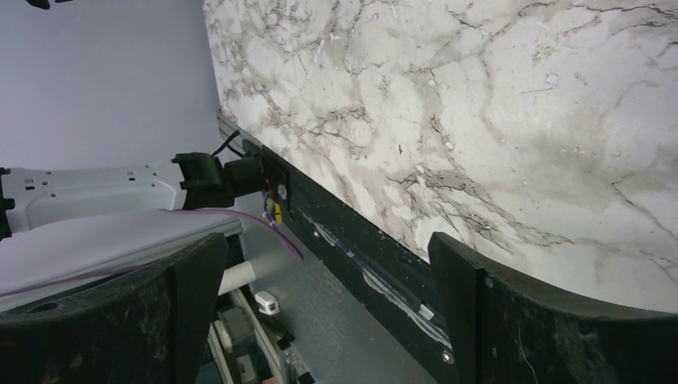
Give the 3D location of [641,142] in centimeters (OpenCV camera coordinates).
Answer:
(13.3, -2.3, 15.1)

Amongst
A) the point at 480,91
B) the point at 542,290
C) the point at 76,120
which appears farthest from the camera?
the point at 76,120

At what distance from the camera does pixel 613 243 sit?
172mm

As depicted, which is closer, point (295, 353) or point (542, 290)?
point (542, 290)

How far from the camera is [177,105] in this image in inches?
29.79

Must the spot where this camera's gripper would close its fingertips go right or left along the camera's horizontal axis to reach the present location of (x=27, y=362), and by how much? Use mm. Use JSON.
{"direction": "left", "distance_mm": 43}

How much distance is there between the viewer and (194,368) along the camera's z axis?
0.115 metres

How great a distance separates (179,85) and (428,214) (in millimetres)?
671

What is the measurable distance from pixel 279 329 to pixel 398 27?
29.17 inches

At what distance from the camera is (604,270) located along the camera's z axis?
180 mm

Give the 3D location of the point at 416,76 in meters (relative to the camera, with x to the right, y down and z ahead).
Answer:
(0.055, -0.087, 0.254)

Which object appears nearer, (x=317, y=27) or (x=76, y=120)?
(x=317, y=27)

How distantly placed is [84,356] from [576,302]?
100 mm

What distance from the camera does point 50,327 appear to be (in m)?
0.058

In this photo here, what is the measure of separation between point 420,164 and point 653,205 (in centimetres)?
14.7

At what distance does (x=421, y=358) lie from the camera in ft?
1.146

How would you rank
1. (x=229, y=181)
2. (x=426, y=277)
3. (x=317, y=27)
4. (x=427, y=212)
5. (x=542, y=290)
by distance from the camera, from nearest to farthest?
(x=542, y=290), (x=427, y=212), (x=426, y=277), (x=317, y=27), (x=229, y=181)

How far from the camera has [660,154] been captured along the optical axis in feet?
0.483

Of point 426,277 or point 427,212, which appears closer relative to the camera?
point 427,212

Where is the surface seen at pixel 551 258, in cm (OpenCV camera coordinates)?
(12.4, 3.8, 20.3)

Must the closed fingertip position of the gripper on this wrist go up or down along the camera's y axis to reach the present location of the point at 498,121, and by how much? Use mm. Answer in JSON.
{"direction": "up", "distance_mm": 62}

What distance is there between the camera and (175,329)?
0.101 metres

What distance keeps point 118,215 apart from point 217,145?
0.269m

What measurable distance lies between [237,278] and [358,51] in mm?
796

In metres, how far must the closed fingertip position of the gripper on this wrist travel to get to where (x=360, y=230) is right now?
0.246

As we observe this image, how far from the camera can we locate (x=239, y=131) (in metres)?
0.645

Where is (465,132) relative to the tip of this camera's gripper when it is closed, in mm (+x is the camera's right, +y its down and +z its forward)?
(90, -60, 82)
